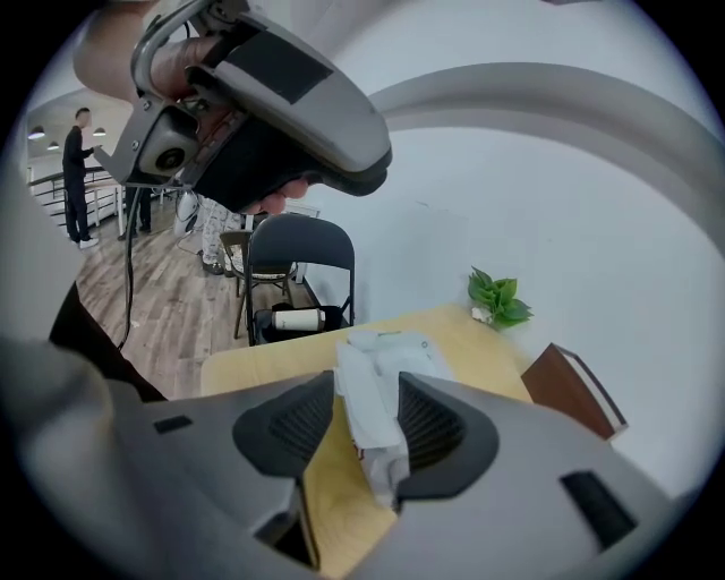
Input: Distance of the lid at pixel [374, 431] from the lens?
Output: Approx. 11.2 centimeters
Input: Distance of the point at [310, 324] from the lens?
Output: Approx. 61.7 centimeters
Input: Distance of the point at [487, 262] from the lens?
Output: Approx. 46.4 centimeters
Input: Distance of the point at [215, 303] from the lens?
Output: Approx. 107.8 centimeters
Input: Distance of the point at [233, 236] from the lens?
Output: Approx. 67.2 centimeters
Input: Distance of the point at [315, 290] from the lens?
Output: Approx. 149.6 centimeters
Input: Depth to the point at [286, 341], please.
Output: Approx. 20.2 centimeters
